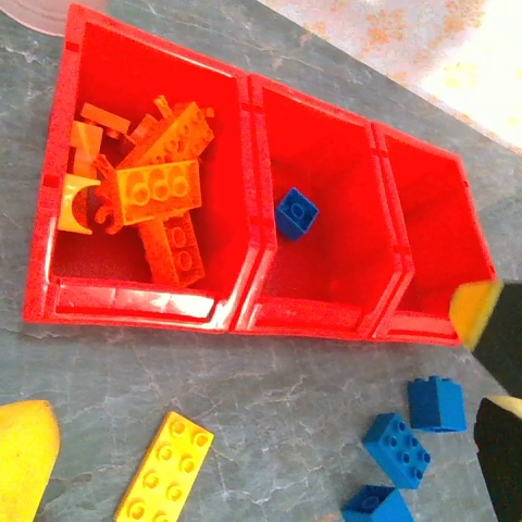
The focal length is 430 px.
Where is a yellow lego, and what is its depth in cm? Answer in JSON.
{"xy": [156, 497], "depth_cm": 24.0}
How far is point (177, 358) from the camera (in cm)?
28.6
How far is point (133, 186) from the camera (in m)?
0.251
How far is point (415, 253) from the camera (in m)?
0.443
